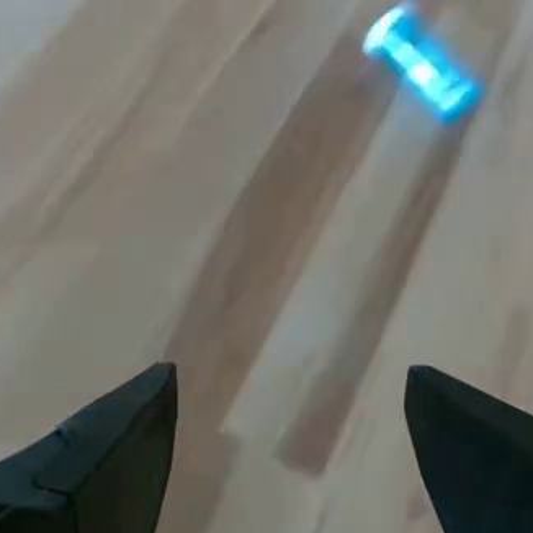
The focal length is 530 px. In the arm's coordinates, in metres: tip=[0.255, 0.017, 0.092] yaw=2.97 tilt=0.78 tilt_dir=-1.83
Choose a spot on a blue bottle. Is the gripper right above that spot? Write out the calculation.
Blue bottle: pixel (421, 62)
Where the gripper would land: (257, 460)
Error right in the picture ~ 0.084 m
Error up in the picture ~ 0.198 m
Picture right, in the arm's axes = (cos(yaw), sin(yaw)) = (cos(2.97), sin(2.97)) = (-0.985, 0.171)
Picture up, in the arm's axes = (-sin(yaw), cos(yaw)) = (-0.171, -0.985)
Move = error right * picture right + error up * picture up = 0.084 * (-0.985, 0.171) + 0.198 * (-0.171, -0.985) = (-0.117, -0.181) m
Goal = tip + move = (0.255, 0.017) + (-0.117, -0.181) = (0.138, -0.164) m
Length of the move = sqrt((-0.117)**2 + (-0.181)**2) = 0.216 m
Lined up (within 0.02 m)? 0.216 >= 0.02, so no
